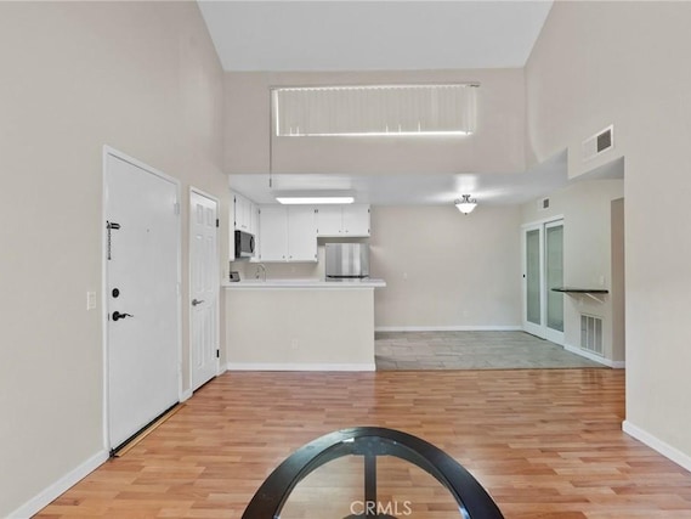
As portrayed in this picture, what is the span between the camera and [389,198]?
6.12m

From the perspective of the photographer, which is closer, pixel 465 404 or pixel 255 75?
pixel 465 404

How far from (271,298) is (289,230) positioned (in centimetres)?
218

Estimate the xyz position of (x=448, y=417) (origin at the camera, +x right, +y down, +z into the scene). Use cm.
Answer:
(89, 136, 299)

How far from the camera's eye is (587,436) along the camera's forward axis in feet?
8.58

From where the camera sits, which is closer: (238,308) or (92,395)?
(92,395)

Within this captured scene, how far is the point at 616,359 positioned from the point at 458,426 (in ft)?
9.51

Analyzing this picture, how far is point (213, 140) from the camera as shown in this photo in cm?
418

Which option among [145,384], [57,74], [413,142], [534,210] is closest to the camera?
[57,74]

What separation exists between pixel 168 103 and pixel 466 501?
11.9 feet

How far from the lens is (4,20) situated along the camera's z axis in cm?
179

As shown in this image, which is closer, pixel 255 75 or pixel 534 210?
pixel 255 75

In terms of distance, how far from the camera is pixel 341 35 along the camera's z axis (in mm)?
4032

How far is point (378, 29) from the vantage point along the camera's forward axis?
3957 millimetres

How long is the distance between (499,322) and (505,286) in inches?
29.0

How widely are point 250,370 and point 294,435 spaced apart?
6.37 ft

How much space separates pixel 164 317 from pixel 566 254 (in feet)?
17.9

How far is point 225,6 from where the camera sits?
12.7ft

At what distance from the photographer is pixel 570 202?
5.18 meters

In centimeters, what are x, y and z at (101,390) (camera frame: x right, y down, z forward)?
(-163, 88, 241)

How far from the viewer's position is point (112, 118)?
2516 millimetres

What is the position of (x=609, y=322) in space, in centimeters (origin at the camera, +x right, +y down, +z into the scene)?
(339, 81, 438)

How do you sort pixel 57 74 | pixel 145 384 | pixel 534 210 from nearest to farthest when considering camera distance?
1. pixel 57 74
2. pixel 145 384
3. pixel 534 210
